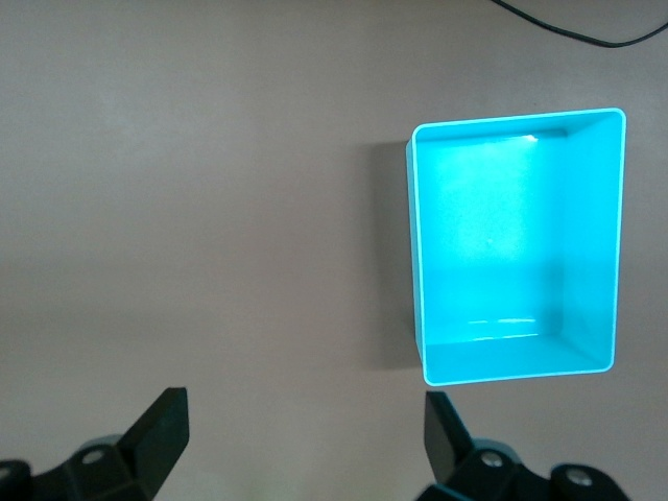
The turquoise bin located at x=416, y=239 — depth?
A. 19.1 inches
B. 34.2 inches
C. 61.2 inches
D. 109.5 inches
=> A. 19.1 inches
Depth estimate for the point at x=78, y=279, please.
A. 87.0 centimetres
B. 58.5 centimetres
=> B. 58.5 centimetres
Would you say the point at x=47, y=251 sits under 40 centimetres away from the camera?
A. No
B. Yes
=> A. No
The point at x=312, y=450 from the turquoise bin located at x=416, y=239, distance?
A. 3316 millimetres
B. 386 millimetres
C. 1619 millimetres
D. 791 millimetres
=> B. 386 millimetres
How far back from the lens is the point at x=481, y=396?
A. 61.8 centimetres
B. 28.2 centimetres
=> A. 61.8 centimetres
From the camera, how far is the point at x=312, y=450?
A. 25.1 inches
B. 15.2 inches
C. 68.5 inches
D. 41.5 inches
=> A. 25.1 inches
